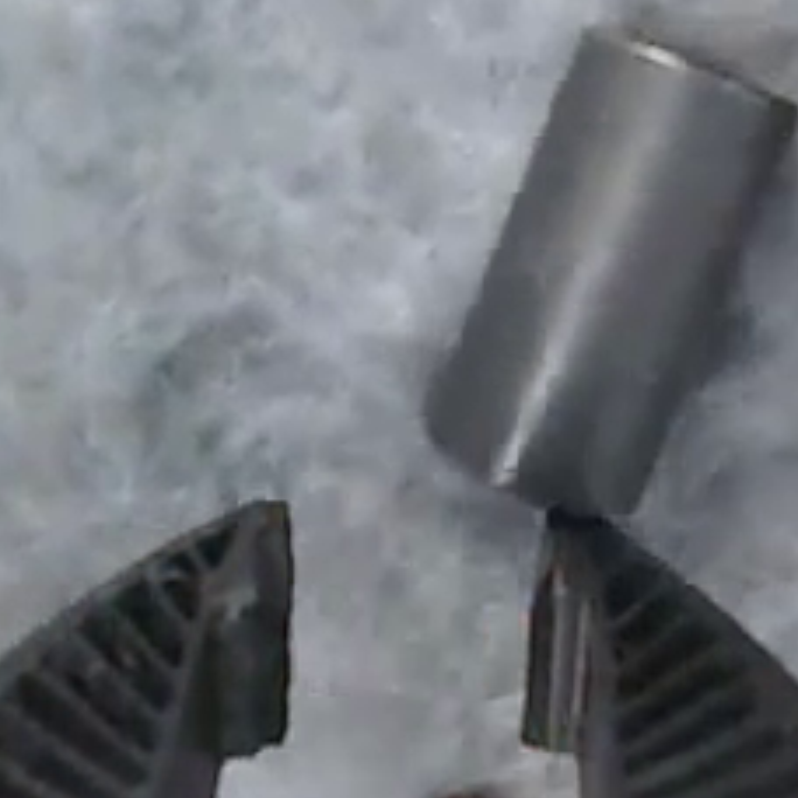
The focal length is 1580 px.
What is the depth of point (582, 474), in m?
0.133
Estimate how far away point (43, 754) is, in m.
0.100
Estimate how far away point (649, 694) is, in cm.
10.6
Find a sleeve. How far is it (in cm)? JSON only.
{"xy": [614, 271], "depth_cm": 12.9}
